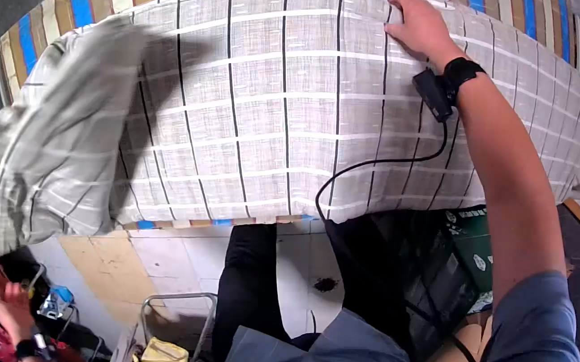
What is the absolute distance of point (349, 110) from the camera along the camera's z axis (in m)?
0.498

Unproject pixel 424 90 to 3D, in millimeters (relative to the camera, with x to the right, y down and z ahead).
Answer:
(185, -125, 330)

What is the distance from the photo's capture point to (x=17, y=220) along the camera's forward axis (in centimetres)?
34.6

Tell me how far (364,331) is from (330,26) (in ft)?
1.860

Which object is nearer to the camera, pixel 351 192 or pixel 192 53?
pixel 192 53

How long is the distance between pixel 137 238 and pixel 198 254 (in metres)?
0.341

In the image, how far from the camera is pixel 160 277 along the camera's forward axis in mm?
1439

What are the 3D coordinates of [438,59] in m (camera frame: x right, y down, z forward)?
(0.223, -0.180, 0.335)

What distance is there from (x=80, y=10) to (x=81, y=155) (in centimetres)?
39.7

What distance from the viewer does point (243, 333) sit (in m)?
0.488

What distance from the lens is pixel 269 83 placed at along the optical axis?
1.597ft

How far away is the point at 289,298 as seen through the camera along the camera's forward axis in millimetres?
1519

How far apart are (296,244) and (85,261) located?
1.404 meters

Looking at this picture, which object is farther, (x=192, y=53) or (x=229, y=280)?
(x=229, y=280)

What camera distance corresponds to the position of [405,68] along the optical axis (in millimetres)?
480

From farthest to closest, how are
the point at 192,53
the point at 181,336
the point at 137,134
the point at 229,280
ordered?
the point at 181,336
the point at 229,280
the point at 137,134
the point at 192,53

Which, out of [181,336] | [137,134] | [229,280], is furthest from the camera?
[181,336]

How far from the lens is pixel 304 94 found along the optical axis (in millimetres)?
494

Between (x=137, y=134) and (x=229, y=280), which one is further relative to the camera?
(x=229, y=280)

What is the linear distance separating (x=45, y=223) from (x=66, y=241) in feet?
4.129

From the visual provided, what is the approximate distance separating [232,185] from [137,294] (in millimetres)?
1494

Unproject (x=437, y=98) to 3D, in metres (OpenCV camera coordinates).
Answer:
(0.201, -0.114, 0.322)

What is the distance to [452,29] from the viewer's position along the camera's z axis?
427 mm
